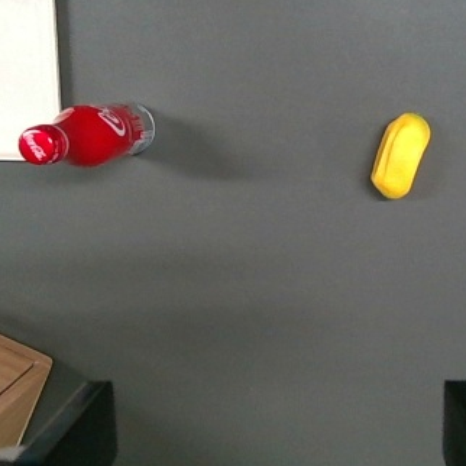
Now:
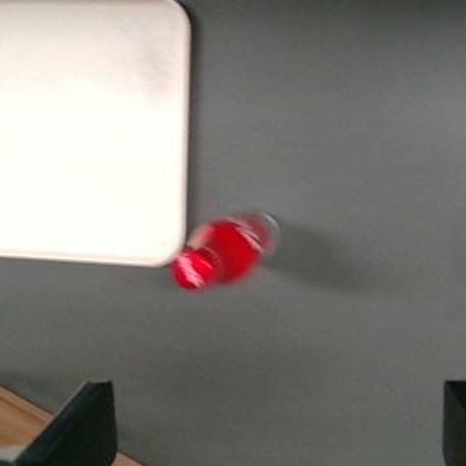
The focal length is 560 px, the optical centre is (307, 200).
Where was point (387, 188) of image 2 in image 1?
[257, 78]
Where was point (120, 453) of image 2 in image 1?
[19, 344]
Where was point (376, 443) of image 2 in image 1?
[258, 322]
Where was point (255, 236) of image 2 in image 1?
[116, 121]
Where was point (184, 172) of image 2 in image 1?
[57, 67]
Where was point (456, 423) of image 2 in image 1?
on the gripper
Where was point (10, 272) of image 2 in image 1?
out of view
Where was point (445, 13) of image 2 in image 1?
out of view
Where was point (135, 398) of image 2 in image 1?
[27, 290]
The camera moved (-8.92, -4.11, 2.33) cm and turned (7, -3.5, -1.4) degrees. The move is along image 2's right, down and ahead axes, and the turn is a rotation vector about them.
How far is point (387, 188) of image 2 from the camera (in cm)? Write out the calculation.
In image 1: (257, 78)
Lens distortion: small
Without the rotation = (257, 78) rotated by (-7, 3.5, 1.4) degrees = (294, 148)
Parallax in x = 294 − 387 = -93 px
Pixels from centre = 294 − 307 = -13 px
Depth = (focal length × move right − pixels from centre × move ahead) / parallax = (560 × (-8.92) − (-13) × 2.33) / (-93) = (-4995.2 − (-30.29)) / (-93) = -4964.91 / (-93) = 53.4 cm
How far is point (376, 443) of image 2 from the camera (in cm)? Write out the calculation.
In image 1: (258, 322)
Lens distortion: small
Without the rotation = (258, 322) rotated by (-7, 3.5, 1.4) degrees = (287, 395)
Parallax in x = 287 − 376 = -89 px
Pixels from centre = 287 − 307 = -20 px
Depth = (focal length × move right − pixels from centre × move ahead) / parallax = (560 × (-8.92) − (-20) × 2.33) / (-89) = (-4995.2 − (-46.6)) / (-89) = -4948.6 / (-89) = 55.6 cm
